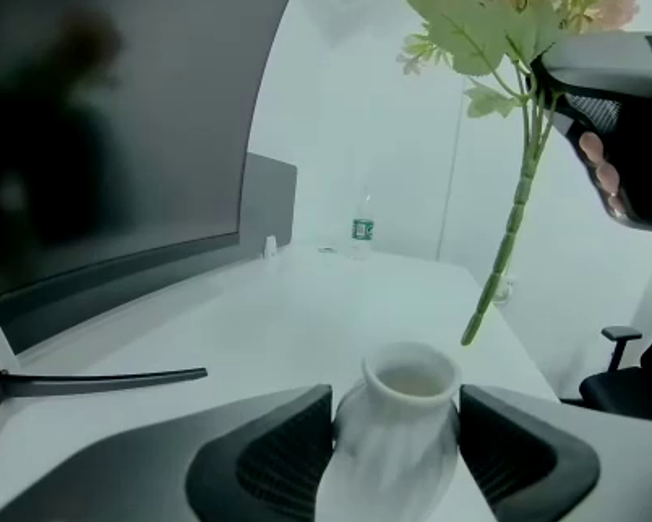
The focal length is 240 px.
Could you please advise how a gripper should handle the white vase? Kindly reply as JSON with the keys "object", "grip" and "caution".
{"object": "white vase", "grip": "hold the body gently from both sides and keep it upright", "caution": "it may be breakable, so avoid squeezing hard or knocking the rim"}

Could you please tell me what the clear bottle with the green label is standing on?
On the white table.

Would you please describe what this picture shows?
A gripper's two dark jaws are on either side of a white vase at a white table, while another gripper holds a flower with a green stem at the upper right, with a large dark screen on the left and a clear bottle in the background.

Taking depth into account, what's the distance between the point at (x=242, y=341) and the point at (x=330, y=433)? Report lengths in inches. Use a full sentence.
The distance of the point at (x=242, y=341) from the point at (x=330, y=433) is about 9.0 inches.

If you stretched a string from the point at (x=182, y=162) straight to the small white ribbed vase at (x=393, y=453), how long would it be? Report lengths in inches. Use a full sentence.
The direct distance between the point at (x=182, y=162) and the small white ribbed vase at (x=393, y=453) works out to 11.5 inches.

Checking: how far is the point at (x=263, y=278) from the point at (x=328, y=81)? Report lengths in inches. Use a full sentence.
From the point at (x=263, y=278) to the point at (x=328, y=81) it is 33.1 inches.

